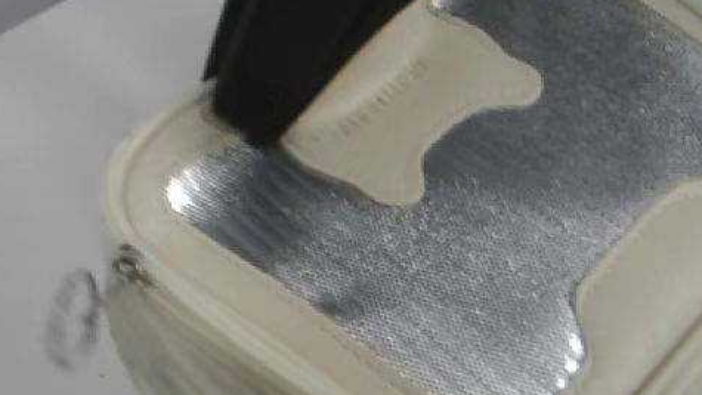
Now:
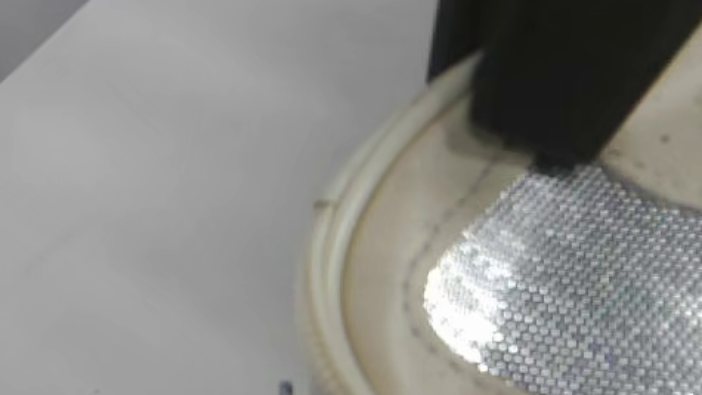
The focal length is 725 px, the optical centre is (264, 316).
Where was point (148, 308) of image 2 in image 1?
[49, 241]
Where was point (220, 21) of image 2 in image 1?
[158, 49]
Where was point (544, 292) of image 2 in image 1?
[226, 192]
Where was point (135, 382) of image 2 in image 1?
[25, 290]
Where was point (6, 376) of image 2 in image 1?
out of view
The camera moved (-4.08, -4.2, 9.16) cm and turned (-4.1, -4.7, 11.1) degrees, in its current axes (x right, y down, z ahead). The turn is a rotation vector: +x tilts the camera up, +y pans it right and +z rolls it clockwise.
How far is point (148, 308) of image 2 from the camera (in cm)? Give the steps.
Match in image 1: (49, 241)
Lens distortion: small
With the camera's turn undone = (49, 241) rotated by (4.1, 4.7, -11.1) degrees = (95, 227)
Shift in y = 227 - 308 = -81 px
Pixels from centre = 227 - 316 = -89 px
Depth = (focal length × move down - pixels from centre × move ahead) / shift = (725 × (-4.2) - (-89) × 9.16) / (-81) = (-3045 - (-815.24)) / (-81) = -2229.76 / (-81) = 27.5 cm
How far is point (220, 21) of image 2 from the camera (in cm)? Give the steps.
Match in image 1: (158, 49)
Lens distortion: small
With the camera's turn undone = (158, 49) rotated by (4.1, 4.7, -11.1) degrees = (161, 13)
Shift in x = 161 - 220 = -59 px
Pixels from centre = 161 - 264 = -103 px
Depth = (focal length × move right - pixels from centre × move ahead) / shift = (725 × (-4.08) - (-103) × 9.16) / (-59) = (-2958 - (-943.48)) / (-59) = -2014.52 / (-59) = 34.1 cm
